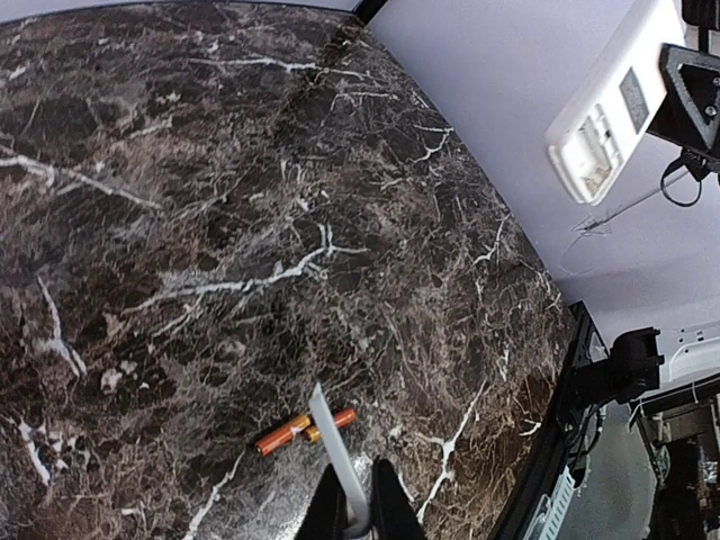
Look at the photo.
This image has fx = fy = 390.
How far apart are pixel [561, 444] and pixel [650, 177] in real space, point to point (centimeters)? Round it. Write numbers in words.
Forty-six centimetres

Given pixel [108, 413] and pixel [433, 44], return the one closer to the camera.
Pixel [108, 413]

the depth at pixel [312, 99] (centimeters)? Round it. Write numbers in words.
Forty-three centimetres

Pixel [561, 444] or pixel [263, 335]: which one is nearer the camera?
Pixel [263, 335]

